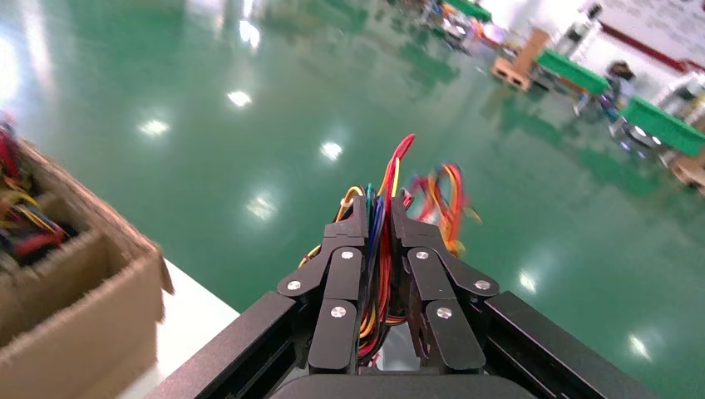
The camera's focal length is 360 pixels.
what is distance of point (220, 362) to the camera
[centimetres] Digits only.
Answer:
7.4
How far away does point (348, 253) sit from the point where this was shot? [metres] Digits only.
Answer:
0.113
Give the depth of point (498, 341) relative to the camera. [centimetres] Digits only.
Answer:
9.3
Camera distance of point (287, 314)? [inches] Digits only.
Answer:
3.6
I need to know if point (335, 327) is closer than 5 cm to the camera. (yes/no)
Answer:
No
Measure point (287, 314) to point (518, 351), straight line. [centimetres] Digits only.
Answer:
5.7
